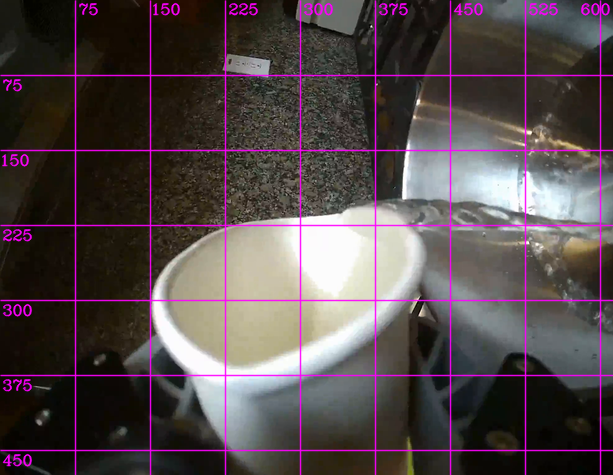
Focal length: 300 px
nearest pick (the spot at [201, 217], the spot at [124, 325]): The spot at [124, 325].
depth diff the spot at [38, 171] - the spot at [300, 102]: -26.4 cm.
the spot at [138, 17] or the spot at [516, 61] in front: The spot at [516, 61].
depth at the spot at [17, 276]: 40.1 cm.
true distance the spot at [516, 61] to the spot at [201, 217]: 47.8 cm.
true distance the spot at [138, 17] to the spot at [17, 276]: 69.7 cm.
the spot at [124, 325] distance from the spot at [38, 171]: 29.3 cm.
